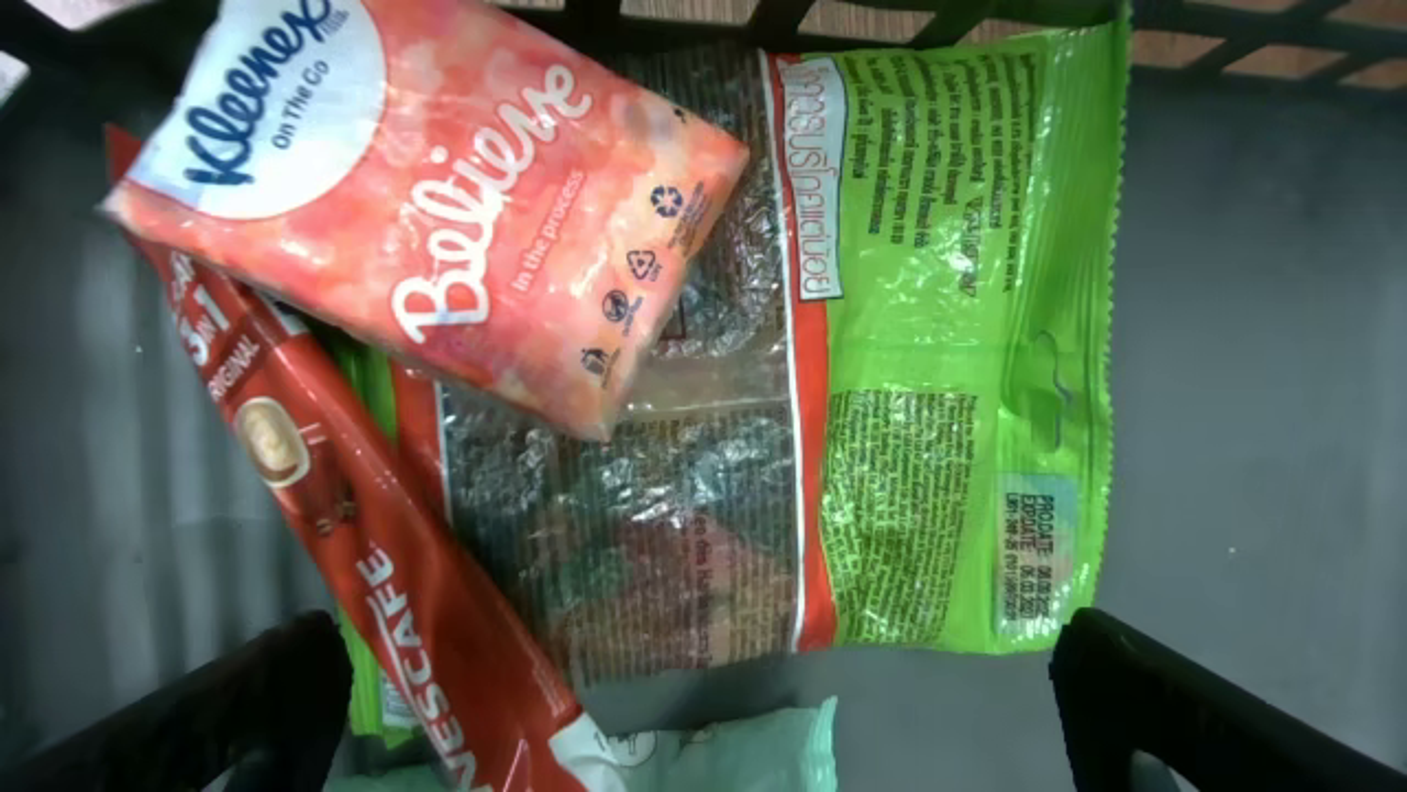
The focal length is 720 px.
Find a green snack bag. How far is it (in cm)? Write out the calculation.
Position in the image: (946, 331)
Edge pixels: (950, 48), (994, 652)
Apparent size = √((994 − 950)² + (652 − 48)²) = 606 px
True size ≈ 13.4 cm
Distance from the camera = focal length × true size / apparent size = 720 × 13.4 / 606 = 15.9 cm
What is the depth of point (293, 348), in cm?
11.6
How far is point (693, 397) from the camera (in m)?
0.14
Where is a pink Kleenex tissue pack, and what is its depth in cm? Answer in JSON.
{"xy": [440, 199], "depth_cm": 9.4}
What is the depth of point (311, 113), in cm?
9.1
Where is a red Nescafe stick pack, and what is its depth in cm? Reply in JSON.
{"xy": [352, 548], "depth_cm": 12.2}
